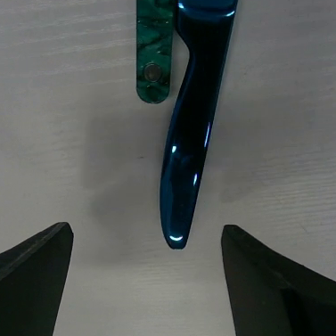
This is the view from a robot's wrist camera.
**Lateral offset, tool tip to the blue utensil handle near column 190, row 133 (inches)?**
right 0.7

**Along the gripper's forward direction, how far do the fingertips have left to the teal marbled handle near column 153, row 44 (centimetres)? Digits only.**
2.8

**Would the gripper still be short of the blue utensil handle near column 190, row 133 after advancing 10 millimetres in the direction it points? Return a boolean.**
true

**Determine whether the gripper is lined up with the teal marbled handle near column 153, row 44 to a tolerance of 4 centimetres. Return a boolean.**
false

